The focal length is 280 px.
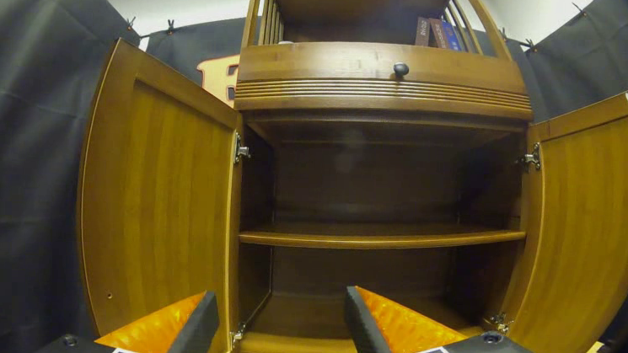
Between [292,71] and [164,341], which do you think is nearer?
[164,341]

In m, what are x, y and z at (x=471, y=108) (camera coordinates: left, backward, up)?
(-0.290, -0.416, 0.136)

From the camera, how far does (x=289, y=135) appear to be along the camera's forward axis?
640 mm

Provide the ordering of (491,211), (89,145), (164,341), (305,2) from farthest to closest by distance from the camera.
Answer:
(305,2) > (491,211) > (89,145) > (164,341)

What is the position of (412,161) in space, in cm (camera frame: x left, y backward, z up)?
(-29.5, -76.6, 5.0)

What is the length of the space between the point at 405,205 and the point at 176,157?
25.84 inches

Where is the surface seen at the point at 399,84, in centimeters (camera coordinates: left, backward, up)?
(-15.5, -43.2, 18.0)

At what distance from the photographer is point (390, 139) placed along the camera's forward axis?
26.69 inches

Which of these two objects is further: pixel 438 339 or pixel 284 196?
pixel 284 196

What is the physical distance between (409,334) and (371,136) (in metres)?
0.585

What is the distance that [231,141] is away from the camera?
1.343 ft

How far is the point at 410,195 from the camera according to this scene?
0.760 metres

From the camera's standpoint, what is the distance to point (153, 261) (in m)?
0.232

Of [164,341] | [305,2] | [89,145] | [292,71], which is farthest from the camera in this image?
[305,2]

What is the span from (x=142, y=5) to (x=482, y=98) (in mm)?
2450

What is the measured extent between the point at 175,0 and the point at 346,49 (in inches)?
75.49

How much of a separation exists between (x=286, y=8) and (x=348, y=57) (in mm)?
551

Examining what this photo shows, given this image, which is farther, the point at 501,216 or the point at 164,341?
the point at 501,216

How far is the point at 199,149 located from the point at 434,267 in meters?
0.758

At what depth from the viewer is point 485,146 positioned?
1.949 ft

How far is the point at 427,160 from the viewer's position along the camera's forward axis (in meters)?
0.764

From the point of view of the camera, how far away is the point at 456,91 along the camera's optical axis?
1.387 feet

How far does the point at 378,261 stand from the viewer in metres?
0.744
